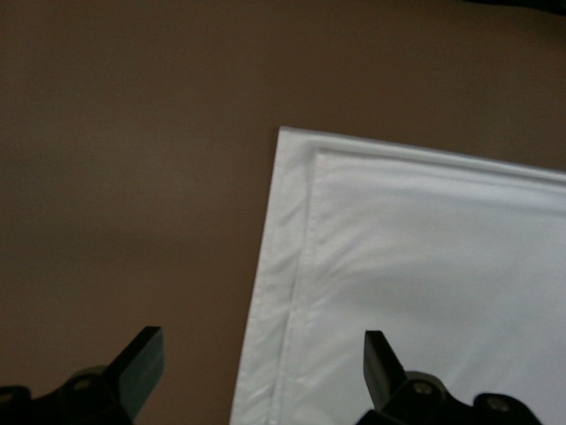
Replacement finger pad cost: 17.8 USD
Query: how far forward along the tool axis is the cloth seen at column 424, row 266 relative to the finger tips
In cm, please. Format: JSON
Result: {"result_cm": 19.9}
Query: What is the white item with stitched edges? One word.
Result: Cloth
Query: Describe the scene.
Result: A white piece of fabric with a hemmed border lies on a plain brown surface. Two black gripper fingers reach in from the bottom edge of the picture. The lighting is fairly dim.
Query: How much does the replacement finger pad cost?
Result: 17.8 USD
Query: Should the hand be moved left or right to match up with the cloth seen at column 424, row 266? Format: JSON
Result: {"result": "right"}
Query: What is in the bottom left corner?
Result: A black gripper finger
